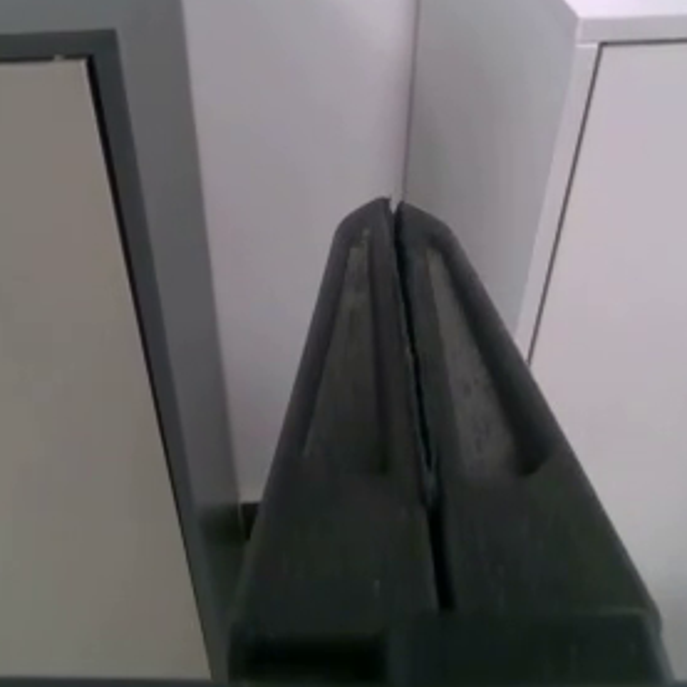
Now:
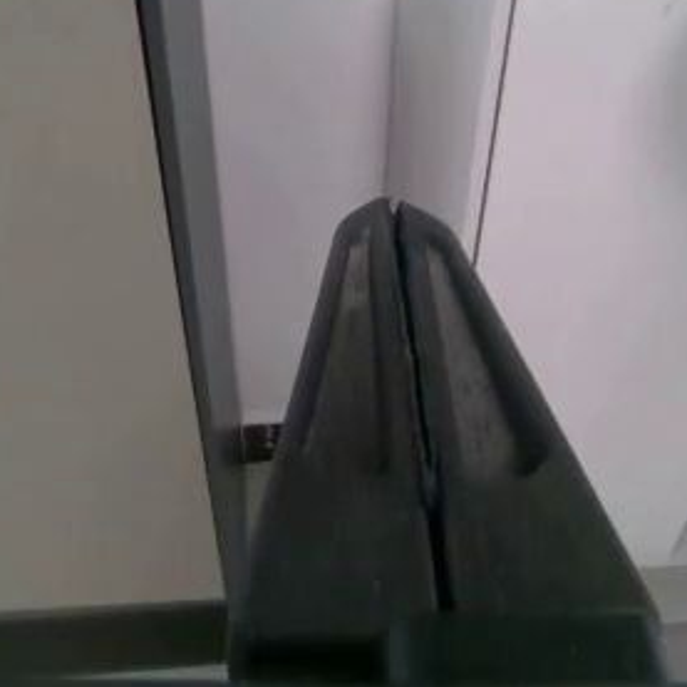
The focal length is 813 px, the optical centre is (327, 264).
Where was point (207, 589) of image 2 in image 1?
out of view
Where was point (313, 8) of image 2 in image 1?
[319, 65]
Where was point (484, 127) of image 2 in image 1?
[542, 252]
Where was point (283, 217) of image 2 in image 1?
[285, 290]
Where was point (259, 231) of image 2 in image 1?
[257, 306]
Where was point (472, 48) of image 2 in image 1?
[526, 153]
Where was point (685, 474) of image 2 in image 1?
out of view
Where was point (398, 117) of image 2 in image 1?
[417, 189]
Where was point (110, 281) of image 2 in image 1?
[77, 427]
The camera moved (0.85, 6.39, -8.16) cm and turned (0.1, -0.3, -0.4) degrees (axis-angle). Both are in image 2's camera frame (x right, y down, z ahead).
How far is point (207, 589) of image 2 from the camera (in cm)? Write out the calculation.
In image 1: out of view, so can't triangulate
Estimated depth ≈ 65.5 cm
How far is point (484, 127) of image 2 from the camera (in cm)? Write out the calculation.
In image 1: (542, 252)
Lens distortion: small
Without the rotation = (542, 252) rotated by (-0.1, 0.3, 0.4) degrees = (547, 255)
Parallax in y = 255 − 127 = 128 px
Pixels from centre = 255 − 264 = -9 px
Depth = (focal length × move down − pixels from centre × move ahead) / parallax = (813 × 6.39 − (-9) × (-8.16)) / 128 = (5195.07 − 73.44) / 128 = 5121.63 / 128 = 40.0 cm
